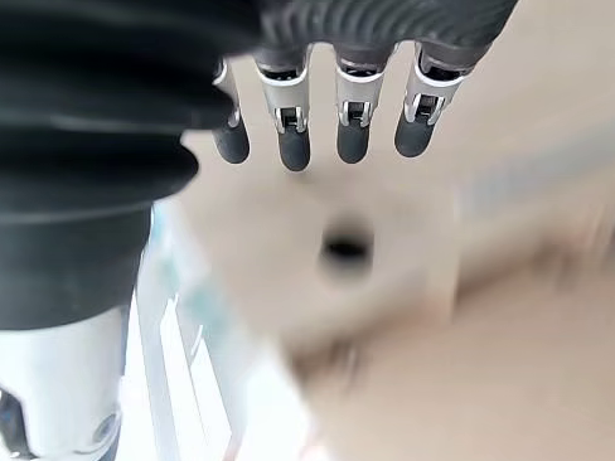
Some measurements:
Need depth of point <62, 406> from the camera. (in metres) Leave out the unit. 0.120
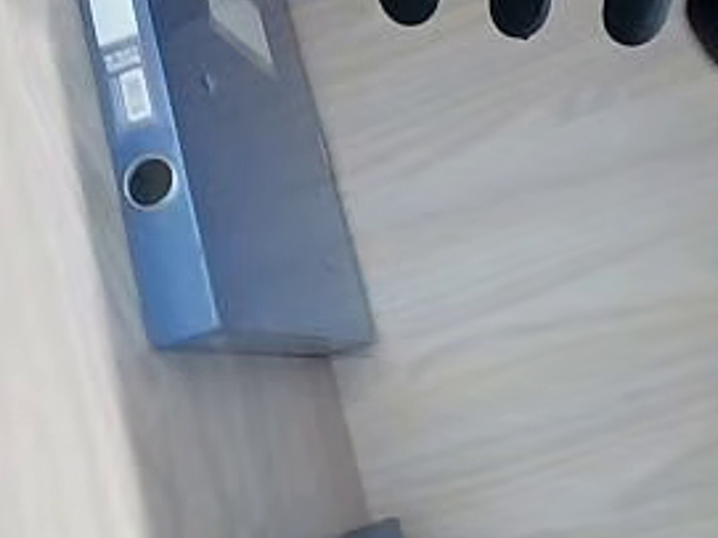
Need depth of point <655, 311> from the camera. (in metres) Leave out the unit. 0.540
